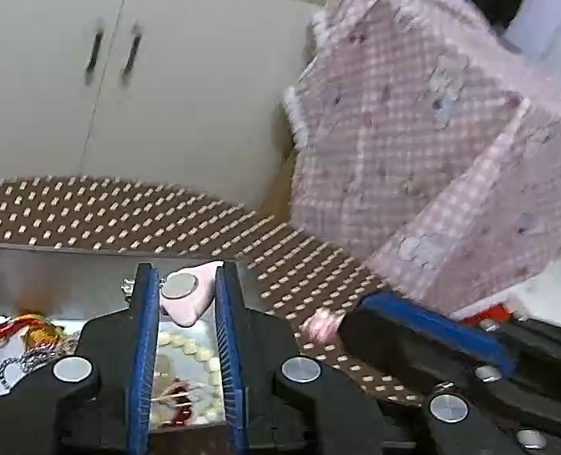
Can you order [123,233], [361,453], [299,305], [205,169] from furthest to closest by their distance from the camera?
[205,169] → [299,305] → [123,233] → [361,453]

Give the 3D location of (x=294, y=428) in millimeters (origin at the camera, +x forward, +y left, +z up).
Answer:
(72, -3, -32)

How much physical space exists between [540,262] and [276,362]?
1190mm

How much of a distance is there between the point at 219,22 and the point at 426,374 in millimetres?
804

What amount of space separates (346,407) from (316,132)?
0.98 m

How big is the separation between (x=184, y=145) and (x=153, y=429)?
871mm

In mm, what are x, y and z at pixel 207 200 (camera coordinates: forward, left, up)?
(377, 57, 21)

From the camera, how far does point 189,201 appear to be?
1.211 ft

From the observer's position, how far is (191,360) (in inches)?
10.45

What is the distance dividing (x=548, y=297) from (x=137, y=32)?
1.17m

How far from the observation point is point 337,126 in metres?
0.97

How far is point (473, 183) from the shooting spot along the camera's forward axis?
2.315 ft

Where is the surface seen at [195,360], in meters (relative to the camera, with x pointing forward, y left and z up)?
(0.268, 0.046, -0.077)

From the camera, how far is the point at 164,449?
0.620 ft

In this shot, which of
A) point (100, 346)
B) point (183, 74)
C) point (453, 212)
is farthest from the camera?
point (183, 74)

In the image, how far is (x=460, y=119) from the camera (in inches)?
29.51

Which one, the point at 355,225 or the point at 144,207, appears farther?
the point at 355,225

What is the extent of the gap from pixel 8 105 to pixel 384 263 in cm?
69.4

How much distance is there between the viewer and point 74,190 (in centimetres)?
32.2

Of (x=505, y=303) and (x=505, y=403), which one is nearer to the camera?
(x=505, y=403)

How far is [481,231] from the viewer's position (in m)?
0.89

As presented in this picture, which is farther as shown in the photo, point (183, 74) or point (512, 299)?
point (512, 299)

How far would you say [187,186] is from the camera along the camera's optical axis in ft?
3.56
